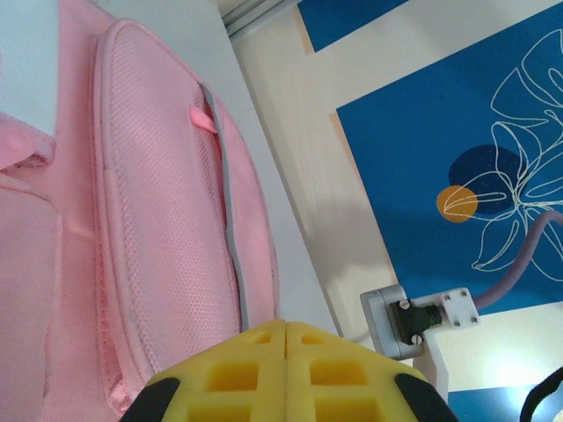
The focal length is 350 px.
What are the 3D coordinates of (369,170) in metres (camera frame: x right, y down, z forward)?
(0.156, -0.069, 0.618)

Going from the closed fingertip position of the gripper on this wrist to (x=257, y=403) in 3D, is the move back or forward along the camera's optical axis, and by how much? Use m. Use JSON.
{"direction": "back", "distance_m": 0.036}

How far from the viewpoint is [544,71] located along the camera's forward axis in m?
0.502

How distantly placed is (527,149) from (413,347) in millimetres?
469

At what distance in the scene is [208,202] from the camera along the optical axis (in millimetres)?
221

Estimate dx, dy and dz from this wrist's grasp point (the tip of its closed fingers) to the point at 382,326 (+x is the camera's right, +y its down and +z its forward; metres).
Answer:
(0.057, 0.035, 0.110)

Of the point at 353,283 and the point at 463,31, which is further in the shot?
the point at 353,283

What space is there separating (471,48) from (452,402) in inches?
23.47

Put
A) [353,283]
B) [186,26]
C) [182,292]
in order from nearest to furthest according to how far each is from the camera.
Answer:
1. [182,292]
2. [186,26]
3. [353,283]

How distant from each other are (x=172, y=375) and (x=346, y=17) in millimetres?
667

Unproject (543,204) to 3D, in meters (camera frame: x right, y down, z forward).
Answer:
(0.395, -0.007, 0.519)

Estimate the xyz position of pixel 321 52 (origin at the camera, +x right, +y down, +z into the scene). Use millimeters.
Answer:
(72, -286, 628)

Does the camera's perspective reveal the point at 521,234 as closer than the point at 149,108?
No

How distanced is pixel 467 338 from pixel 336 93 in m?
0.484

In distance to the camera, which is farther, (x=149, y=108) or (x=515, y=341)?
(x=515, y=341)

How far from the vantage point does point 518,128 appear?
1.713ft

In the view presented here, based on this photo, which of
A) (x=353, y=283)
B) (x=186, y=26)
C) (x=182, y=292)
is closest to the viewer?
(x=182, y=292)

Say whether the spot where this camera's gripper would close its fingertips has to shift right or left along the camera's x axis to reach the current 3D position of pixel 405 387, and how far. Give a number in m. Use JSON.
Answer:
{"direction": "right", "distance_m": 0.020}

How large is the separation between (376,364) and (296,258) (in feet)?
1.682

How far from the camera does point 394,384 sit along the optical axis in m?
0.060

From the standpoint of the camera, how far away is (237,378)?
7.2cm

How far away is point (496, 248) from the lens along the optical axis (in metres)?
0.552

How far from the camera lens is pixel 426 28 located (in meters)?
0.557

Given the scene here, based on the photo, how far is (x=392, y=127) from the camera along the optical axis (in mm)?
595

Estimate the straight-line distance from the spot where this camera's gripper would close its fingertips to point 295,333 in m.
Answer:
0.013

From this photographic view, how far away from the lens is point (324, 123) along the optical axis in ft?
2.101

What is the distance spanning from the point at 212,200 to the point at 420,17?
52.8cm
